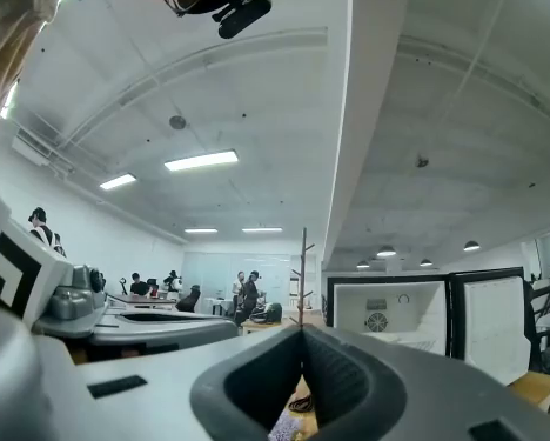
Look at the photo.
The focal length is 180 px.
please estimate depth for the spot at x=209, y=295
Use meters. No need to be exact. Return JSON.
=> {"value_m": 5.3}
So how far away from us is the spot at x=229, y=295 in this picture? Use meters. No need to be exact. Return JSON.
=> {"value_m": 5.2}
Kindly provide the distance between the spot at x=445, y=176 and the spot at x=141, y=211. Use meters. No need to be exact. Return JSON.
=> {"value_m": 7.9}
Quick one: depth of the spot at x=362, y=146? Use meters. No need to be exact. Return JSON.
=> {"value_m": 1.1}
